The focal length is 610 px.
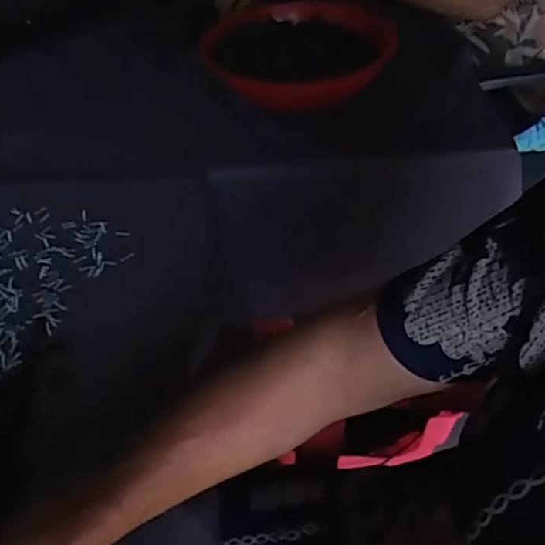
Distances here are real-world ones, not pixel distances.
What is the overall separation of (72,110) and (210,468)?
0.663 meters

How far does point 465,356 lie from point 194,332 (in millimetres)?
289

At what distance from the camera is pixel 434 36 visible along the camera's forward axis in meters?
0.863

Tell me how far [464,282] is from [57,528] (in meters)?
0.266

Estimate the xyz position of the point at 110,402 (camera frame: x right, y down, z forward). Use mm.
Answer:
(-128, 103, 488)

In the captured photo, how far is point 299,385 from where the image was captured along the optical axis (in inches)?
15.35

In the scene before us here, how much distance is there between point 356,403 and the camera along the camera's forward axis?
40.6cm

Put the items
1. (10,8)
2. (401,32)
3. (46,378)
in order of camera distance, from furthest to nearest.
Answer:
(10,8) → (401,32) → (46,378)

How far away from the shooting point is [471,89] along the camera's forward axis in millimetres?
933

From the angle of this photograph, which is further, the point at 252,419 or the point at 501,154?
the point at 501,154

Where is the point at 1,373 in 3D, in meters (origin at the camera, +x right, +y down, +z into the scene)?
(-0.221, 0.082, 0.504)

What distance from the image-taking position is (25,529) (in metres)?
0.357

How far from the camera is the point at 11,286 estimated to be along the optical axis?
574 mm

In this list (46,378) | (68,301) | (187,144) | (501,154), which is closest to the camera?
(46,378)

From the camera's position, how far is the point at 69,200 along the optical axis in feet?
2.207

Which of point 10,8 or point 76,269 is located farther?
point 10,8

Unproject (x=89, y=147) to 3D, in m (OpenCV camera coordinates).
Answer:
(-0.283, -0.194, 0.939)

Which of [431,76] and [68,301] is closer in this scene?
[68,301]

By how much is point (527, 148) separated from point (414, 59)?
10.41 inches

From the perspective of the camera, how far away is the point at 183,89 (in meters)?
0.837

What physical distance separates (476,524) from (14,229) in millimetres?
522

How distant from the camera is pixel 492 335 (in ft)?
1.050

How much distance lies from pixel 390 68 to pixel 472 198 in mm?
244
